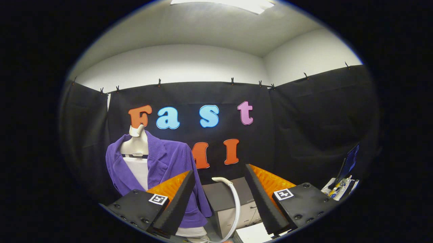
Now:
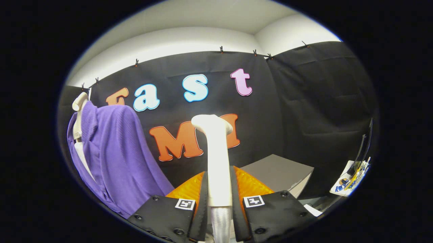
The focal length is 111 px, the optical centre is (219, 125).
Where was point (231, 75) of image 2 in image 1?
[238, 107]
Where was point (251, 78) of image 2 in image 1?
[254, 109]
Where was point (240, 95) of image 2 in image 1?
[242, 124]
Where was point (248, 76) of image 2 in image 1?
[251, 108]
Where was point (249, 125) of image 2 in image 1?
[247, 148]
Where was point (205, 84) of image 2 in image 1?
[216, 114]
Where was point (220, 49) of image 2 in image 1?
[231, 80]
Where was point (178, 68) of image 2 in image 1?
[196, 96]
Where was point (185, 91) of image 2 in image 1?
[201, 118]
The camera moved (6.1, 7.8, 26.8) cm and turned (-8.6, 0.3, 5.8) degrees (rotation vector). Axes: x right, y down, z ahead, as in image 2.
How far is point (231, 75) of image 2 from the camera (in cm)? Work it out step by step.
In image 1: (238, 107)
Lens distortion: too large to triangulate
Depth ≈ 89.4 cm
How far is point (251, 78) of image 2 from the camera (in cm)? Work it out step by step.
In image 1: (254, 109)
Lens distortion: too large to triangulate
Depth ≈ 95.0 cm
